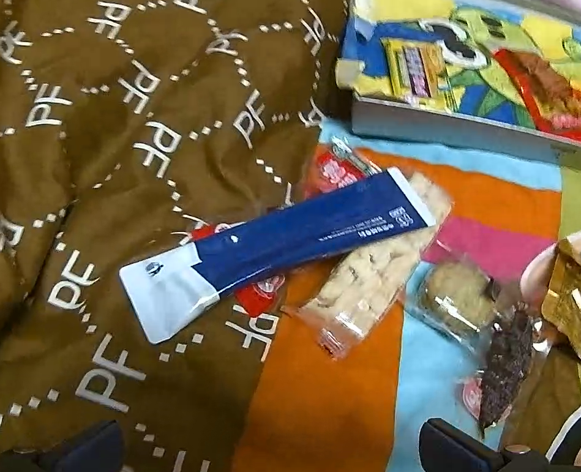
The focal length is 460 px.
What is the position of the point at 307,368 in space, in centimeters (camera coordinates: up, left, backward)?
(-6.5, -0.8, -22.1)

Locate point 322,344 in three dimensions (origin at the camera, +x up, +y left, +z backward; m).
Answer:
(-0.056, -0.017, -0.234)

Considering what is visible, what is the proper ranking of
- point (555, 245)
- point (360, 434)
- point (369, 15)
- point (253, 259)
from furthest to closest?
point (369, 15)
point (555, 245)
point (253, 259)
point (360, 434)

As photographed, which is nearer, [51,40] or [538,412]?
[538,412]

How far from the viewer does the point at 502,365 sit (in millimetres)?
227

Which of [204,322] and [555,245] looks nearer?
[204,322]

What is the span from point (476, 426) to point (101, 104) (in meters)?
0.292

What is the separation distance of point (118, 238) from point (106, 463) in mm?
156

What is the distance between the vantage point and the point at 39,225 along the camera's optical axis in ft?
0.720

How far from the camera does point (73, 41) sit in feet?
0.927

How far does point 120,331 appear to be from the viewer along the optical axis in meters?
0.199

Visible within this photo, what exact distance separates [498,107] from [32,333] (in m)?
0.384

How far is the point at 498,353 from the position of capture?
0.233 meters

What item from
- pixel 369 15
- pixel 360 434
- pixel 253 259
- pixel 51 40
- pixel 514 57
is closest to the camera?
pixel 360 434

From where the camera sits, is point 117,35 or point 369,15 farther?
point 369,15

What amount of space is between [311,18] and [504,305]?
0.813 feet

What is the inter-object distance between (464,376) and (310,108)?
229 millimetres

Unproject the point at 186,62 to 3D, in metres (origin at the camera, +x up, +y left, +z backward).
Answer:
(0.129, 0.073, -0.312)

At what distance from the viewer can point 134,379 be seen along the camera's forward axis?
191mm

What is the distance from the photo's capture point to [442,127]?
1.052 ft

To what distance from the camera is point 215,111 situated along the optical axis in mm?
284

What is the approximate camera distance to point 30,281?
202mm
